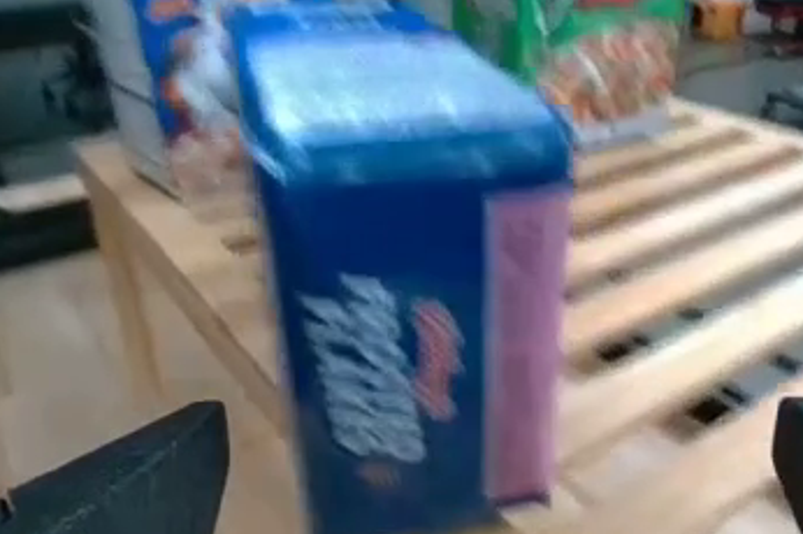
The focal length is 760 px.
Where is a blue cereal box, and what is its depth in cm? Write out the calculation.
Position in the image: (411, 152)
Opposite edges: (272, 283), (567, 234)
Size in pixels = √((567 - 272)² + (283 - 234)²) = 299 px
Actual size ≈ 4.0 cm
Distance from the camera = focal length × actual size / size in pixels = 760 × 4.0 / 299 = 10.2 cm
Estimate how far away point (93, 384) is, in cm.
45.6
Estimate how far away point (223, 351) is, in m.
0.196
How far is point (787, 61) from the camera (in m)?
4.386
